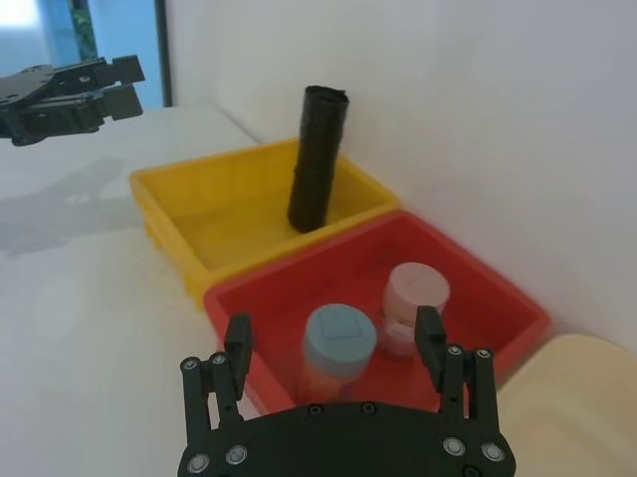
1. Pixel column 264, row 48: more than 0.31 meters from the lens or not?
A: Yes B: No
A
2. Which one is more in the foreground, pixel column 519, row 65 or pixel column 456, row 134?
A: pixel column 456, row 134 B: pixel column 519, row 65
B
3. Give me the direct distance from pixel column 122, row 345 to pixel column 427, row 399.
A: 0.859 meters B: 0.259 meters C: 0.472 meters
B
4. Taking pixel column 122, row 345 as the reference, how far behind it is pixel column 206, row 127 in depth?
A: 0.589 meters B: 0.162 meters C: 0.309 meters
C
